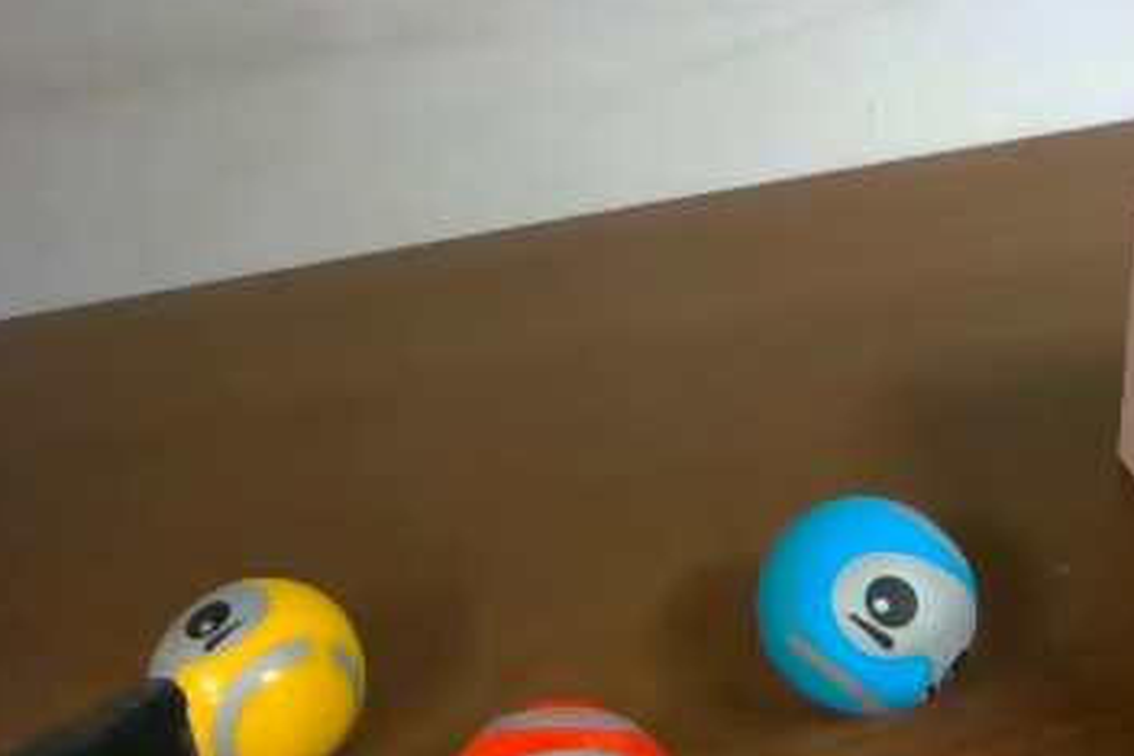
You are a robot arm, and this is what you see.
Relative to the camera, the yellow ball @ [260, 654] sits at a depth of 27.6 centimeters.
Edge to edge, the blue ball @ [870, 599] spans 5.6 centimeters.
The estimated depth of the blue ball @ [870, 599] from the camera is 26.3 centimeters.
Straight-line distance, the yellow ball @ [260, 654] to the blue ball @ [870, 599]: 16.1 centimeters.
